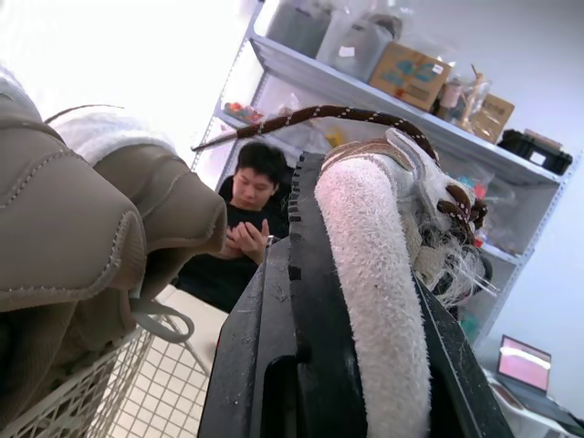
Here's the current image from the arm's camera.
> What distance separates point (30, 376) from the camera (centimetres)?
12.5 cm
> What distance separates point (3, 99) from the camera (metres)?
0.115 m
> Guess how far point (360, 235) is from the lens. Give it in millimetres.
62 mm
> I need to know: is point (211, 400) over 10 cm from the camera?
nope
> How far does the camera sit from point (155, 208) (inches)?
6.9 in
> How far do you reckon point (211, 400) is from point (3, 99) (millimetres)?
120 mm
